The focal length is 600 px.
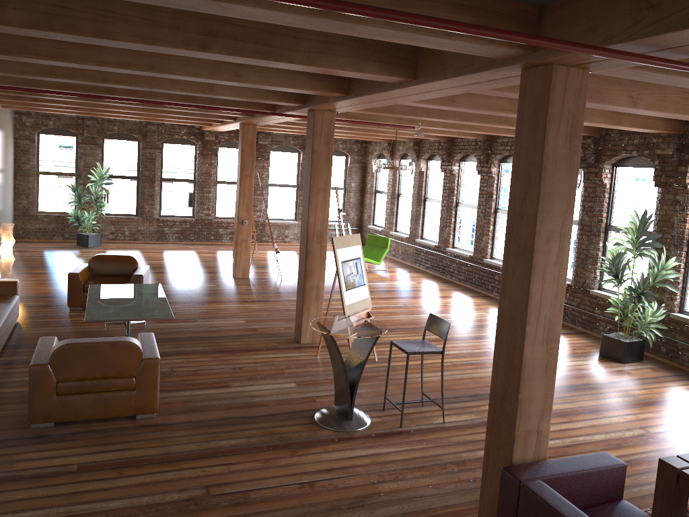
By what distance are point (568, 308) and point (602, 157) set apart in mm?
2550

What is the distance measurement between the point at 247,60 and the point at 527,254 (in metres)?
2.46

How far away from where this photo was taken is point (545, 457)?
3.92m

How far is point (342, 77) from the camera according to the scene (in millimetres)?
6144

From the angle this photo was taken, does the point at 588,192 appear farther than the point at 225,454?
Yes

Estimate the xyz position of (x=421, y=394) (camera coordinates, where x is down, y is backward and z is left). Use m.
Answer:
(1.77, -6.43, -0.83)

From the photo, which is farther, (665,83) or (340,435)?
(340,435)

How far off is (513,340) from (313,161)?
4.43 meters

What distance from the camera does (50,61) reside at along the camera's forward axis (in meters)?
5.21

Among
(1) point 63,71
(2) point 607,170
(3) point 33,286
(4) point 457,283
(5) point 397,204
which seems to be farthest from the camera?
(5) point 397,204

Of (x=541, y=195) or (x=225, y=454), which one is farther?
(x=225, y=454)

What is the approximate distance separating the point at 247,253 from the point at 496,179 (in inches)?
207

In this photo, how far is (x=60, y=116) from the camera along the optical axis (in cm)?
1477

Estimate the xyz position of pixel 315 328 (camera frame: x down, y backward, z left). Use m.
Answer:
(0.88, -5.38, 0.26)

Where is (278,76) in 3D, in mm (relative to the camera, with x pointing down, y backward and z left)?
(-1530, -5903, 650)

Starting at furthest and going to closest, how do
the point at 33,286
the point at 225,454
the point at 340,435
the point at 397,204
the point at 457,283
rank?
the point at 397,204 → the point at 457,283 → the point at 33,286 → the point at 340,435 → the point at 225,454

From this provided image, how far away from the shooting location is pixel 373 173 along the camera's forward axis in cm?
1755

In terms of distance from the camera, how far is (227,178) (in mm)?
16679

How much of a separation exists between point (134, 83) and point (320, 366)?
3.92 meters

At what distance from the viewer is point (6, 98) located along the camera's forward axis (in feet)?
33.3

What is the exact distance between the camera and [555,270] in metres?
3.75

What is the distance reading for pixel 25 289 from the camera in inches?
391

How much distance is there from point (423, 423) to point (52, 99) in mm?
8560
